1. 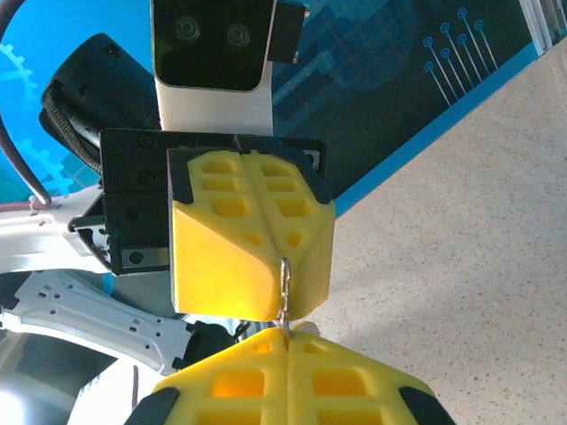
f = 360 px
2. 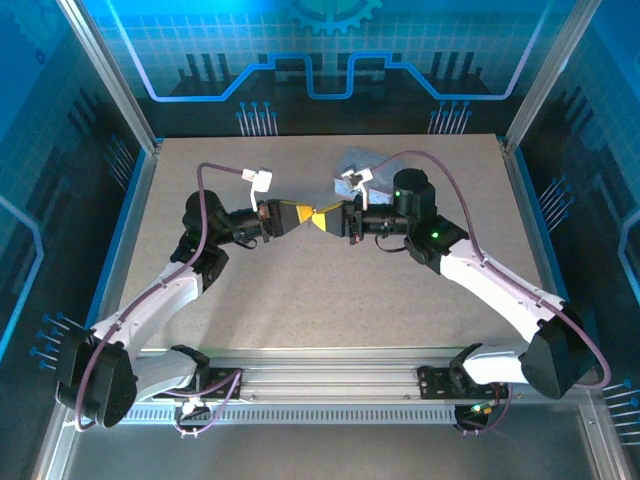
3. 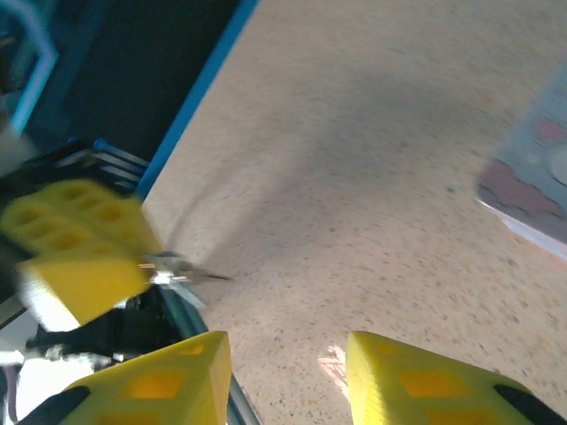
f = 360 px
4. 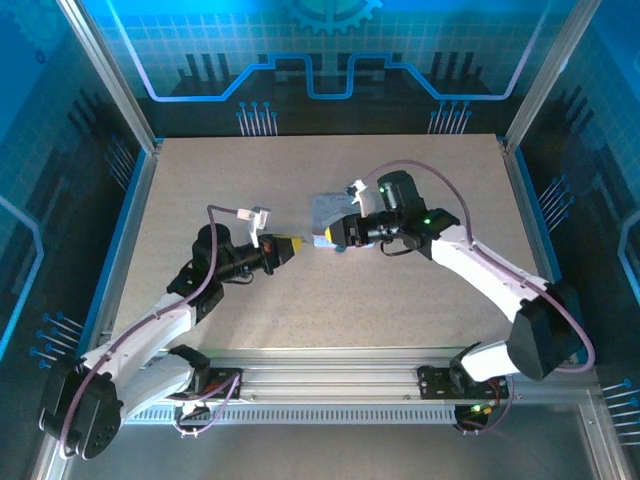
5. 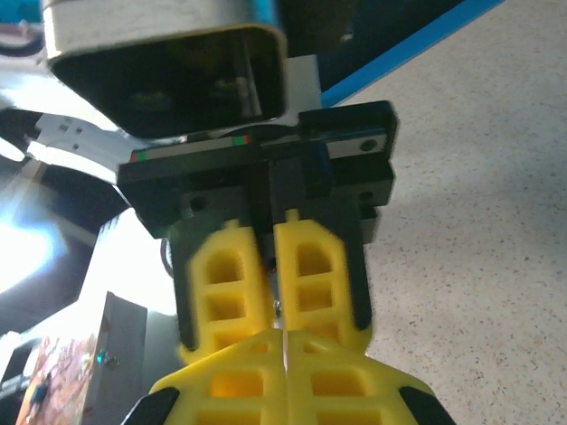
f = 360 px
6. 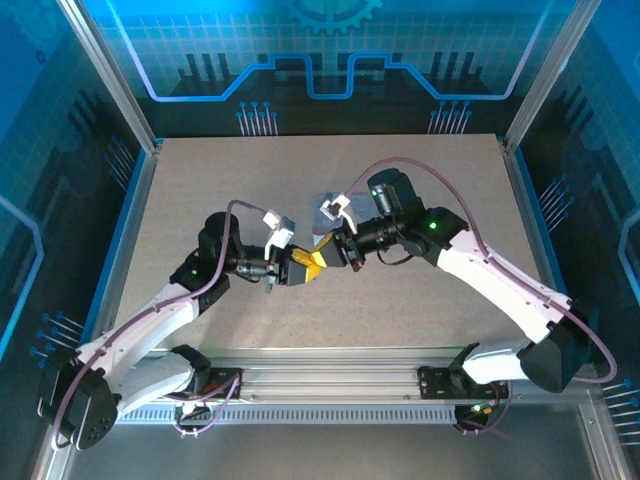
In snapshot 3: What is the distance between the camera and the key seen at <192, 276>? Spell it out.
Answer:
fourteen centimetres
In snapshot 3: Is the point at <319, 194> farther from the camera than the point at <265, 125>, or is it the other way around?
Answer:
the point at <265, 125>
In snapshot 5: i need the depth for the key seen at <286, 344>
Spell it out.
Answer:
eight centimetres
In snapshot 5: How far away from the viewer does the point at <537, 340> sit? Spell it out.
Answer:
thirty centimetres
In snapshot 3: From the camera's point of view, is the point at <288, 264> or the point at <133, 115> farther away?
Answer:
the point at <133, 115>
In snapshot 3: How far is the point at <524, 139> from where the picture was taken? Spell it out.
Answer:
twenty centimetres
